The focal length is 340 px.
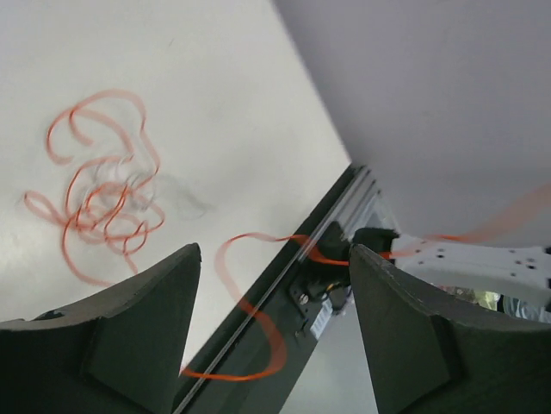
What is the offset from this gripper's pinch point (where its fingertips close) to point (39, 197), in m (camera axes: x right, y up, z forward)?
(-0.229, 0.032, 0.173)

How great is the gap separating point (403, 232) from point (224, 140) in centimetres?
55.9

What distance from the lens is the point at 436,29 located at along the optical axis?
0.587m

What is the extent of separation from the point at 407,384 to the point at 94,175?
0.370 meters

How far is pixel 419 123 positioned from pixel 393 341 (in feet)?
2.244

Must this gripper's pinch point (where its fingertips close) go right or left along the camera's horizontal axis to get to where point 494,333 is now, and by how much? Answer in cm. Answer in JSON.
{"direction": "right", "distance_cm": 3.6}

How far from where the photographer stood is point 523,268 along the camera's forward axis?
0.416 meters

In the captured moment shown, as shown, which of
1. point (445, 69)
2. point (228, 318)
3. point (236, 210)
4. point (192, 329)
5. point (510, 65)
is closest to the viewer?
point (192, 329)

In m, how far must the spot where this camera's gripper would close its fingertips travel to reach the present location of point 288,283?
0.409

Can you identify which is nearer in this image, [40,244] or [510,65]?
[40,244]

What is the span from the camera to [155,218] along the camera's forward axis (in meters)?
0.404

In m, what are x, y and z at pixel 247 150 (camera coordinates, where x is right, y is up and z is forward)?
(-0.048, 0.097, 0.534)

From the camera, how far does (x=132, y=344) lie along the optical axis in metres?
0.083

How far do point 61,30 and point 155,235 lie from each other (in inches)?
9.67

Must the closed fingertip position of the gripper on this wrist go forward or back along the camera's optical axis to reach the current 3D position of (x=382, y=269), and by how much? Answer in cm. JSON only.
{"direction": "back", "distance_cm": 3.8}

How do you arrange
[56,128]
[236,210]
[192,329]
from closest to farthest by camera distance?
[56,128], [192,329], [236,210]

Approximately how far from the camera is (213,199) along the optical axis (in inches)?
18.51

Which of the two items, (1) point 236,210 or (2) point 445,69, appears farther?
(2) point 445,69

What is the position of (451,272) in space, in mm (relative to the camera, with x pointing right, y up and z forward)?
(230, -80, 445)

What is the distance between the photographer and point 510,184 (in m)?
0.663

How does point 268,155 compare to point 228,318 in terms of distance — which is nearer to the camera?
point 228,318

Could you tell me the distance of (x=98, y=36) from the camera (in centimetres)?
39.2

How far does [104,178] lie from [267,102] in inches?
12.57

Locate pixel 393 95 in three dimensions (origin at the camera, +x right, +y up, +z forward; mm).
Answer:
(235, 238, 686)

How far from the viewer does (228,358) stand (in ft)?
1.454

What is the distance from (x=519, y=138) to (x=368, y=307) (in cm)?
66.1

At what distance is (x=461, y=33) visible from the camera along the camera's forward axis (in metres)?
0.571
